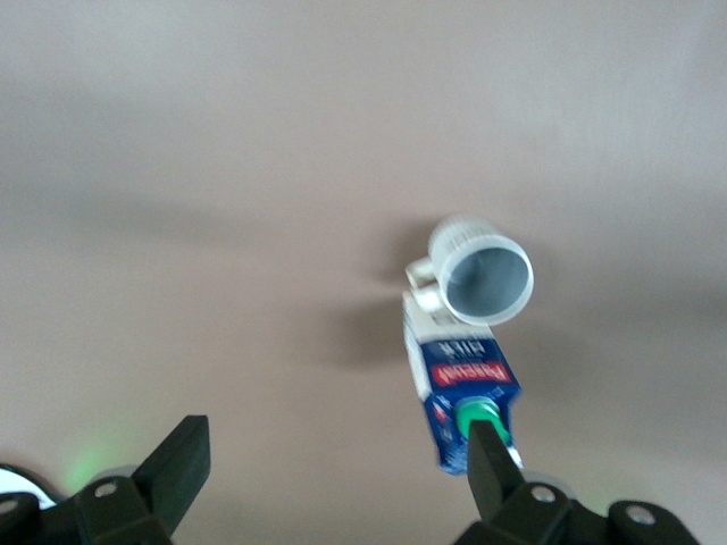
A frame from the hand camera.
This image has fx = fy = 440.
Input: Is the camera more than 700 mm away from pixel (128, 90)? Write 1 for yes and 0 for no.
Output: 0
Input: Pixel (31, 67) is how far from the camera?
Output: 416 mm
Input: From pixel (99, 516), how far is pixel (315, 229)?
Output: 391 mm
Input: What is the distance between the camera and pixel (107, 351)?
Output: 528 mm
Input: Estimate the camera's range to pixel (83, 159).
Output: 447 mm
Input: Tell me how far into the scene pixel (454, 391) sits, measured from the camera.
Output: 341 mm
